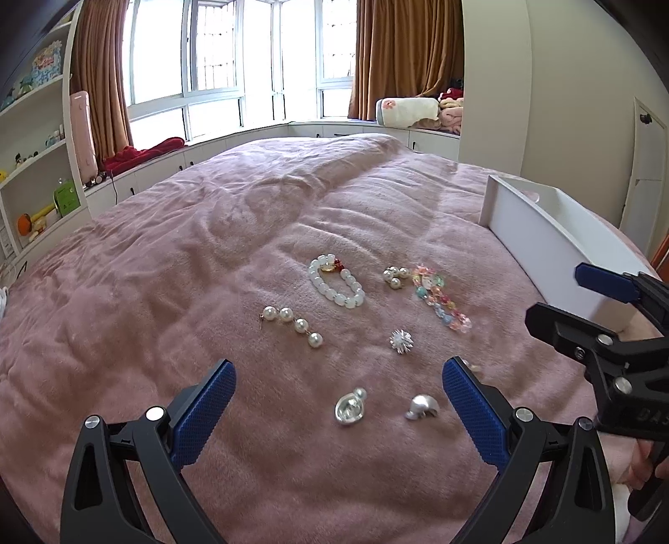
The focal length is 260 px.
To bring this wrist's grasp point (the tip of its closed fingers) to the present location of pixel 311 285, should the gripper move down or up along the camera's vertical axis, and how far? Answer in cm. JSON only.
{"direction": "up", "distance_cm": 3.9}

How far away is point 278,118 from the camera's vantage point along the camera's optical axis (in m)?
2.479

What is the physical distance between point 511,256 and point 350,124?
1.820m

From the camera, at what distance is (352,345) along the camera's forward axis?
214 millimetres

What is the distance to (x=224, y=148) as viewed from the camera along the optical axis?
1.454m

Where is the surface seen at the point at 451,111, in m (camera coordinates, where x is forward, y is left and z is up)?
(1.291, -0.765, 1.192)

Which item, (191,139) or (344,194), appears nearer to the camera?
(344,194)

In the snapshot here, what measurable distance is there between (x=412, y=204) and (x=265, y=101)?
2828mm

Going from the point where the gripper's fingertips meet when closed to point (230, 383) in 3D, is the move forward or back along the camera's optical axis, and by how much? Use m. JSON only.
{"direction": "back", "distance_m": 0.028}

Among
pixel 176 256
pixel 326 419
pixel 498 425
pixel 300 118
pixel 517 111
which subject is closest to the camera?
pixel 498 425

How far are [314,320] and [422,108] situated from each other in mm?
1776

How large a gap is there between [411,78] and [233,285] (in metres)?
2.346

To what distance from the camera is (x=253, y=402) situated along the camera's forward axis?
16.6 centimetres

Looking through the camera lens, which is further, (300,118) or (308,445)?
(300,118)

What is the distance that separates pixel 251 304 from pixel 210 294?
5.3cm

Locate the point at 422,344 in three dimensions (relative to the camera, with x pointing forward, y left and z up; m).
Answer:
(0.218, -0.076, -0.049)

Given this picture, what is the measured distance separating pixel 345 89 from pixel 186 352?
8.955 ft

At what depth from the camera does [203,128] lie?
1781mm

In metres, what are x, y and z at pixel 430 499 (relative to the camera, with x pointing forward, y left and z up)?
(0.124, -0.064, -0.144)

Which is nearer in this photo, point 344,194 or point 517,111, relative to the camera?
point 344,194

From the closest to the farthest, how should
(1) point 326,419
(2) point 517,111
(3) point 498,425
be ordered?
(3) point 498,425 < (1) point 326,419 < (2) point 517,111

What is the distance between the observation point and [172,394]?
0.158 meters

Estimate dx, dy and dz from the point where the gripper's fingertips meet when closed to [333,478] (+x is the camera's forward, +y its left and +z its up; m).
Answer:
(0.005, 0.002, -0.089)

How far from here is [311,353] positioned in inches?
7.99

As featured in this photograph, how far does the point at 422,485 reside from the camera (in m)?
0.132

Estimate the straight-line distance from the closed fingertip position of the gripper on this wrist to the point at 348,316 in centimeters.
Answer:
10.6

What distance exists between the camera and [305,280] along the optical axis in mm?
264
